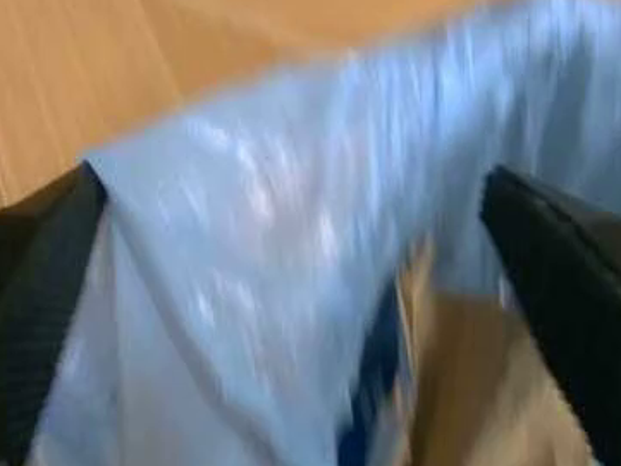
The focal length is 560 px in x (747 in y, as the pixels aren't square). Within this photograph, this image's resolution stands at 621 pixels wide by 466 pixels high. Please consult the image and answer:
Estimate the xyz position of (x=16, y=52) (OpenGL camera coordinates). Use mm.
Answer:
(-251, 115, -444)

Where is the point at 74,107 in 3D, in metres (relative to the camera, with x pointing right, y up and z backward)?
(-0.194, 0.077, -0.437)

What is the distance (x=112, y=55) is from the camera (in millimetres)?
463

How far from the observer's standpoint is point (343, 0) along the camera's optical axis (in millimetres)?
543

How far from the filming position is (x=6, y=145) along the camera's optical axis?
0.412 meters

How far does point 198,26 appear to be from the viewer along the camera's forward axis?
1.622 feet

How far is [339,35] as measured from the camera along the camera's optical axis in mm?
525

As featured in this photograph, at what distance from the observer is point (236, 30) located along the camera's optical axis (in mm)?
501

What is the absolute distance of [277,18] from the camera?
517 millimetres

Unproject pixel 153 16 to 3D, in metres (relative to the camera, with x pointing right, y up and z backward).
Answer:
(-0.143, 0.148, -0.488)

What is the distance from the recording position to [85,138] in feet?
1.409

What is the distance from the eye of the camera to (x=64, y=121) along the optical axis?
430 millimetres
